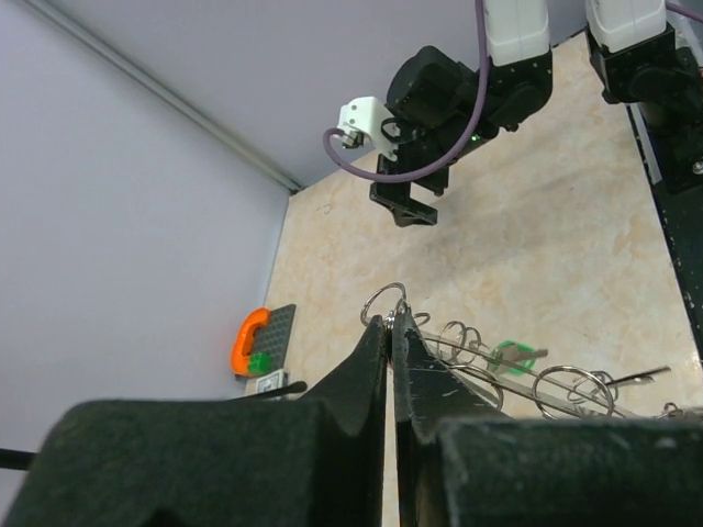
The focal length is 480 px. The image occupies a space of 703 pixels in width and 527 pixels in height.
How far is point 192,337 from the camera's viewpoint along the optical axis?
86.8cm

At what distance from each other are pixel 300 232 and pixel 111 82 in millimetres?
436

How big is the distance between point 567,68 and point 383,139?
0.34 metres

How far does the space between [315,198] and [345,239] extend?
193mm

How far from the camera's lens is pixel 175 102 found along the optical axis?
96.3cm

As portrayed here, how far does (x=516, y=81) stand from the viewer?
0.44m

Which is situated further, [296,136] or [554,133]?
[296,136]

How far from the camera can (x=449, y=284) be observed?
25.10 inches

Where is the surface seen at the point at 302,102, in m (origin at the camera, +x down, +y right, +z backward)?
(-0.317, -0.094, -0.945)

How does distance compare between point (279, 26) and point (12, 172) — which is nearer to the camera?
point (12, 172)

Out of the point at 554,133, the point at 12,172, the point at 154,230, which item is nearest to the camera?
the point at 554,133

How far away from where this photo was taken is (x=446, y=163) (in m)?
0.56

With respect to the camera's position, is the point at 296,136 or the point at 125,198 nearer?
the point at 125,198

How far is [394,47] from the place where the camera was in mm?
816

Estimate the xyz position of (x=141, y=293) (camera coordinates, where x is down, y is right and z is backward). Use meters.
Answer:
(0.051, -0.350, -0.826)

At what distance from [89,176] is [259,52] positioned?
359 mm

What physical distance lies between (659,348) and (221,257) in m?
0.77

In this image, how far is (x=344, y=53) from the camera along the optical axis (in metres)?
0.84

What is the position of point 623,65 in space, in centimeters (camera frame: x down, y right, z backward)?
(-18.7, 25.6, -42.2)

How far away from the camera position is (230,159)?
1048 mm

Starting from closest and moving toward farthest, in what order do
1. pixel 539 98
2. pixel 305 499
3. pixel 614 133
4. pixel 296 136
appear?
1. pixel 305 499
2. pixel 539 98
3. pixel 614 133
4. pixel 296 136

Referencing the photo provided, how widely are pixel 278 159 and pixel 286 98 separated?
17.9cm

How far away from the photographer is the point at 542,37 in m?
0.41
